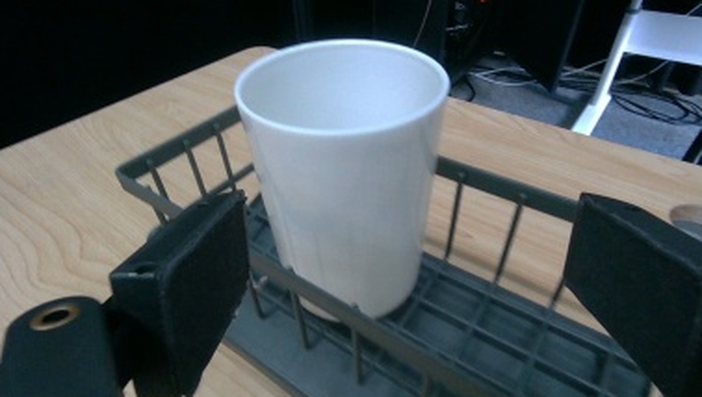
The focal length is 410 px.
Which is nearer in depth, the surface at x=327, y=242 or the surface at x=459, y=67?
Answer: surface at x=327, y=242
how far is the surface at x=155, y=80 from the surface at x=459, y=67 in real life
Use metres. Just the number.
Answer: 1.162
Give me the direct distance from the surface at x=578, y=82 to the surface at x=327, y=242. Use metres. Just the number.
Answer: 1.951
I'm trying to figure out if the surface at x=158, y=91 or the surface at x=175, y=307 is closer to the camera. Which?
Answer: surface at x=175, y=307
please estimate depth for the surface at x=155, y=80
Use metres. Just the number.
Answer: 1.085
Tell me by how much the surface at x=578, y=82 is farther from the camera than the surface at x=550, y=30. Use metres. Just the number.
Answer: 0.290
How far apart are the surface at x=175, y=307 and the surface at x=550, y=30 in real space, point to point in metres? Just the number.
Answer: 1.691
